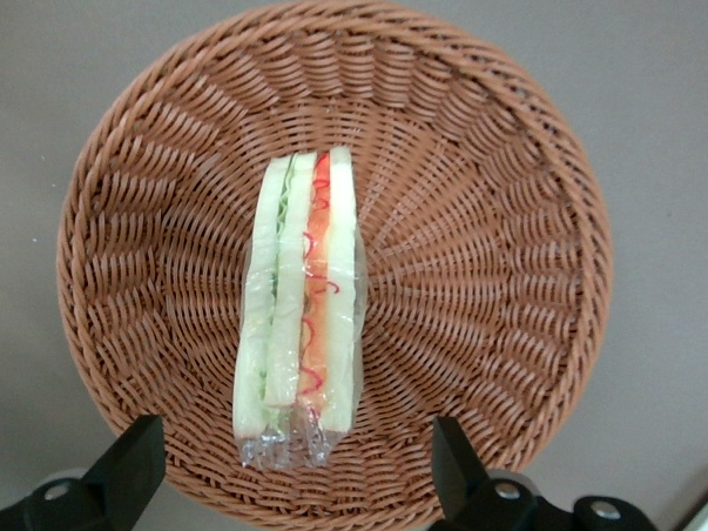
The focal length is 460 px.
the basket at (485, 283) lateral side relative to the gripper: right
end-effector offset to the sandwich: 3 mm left; 34 mm up; 38 mm forward
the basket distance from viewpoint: 277 mm
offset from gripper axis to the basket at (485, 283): 104 mm right; 29 mm up
